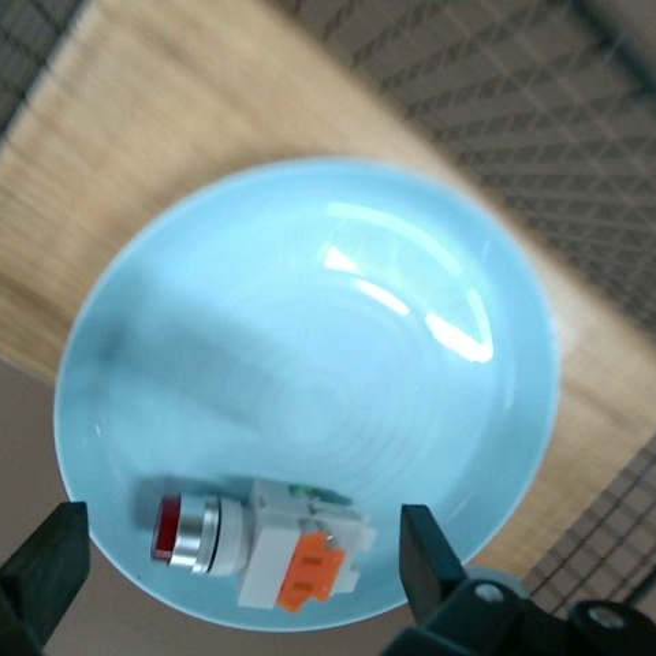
Operator: At which pixel can you see a red button, and how far away, in millimeters?
Robot: (x=253, y=540), 203 millimeters
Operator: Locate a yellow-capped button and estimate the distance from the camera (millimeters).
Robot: Yellow-capped button not found
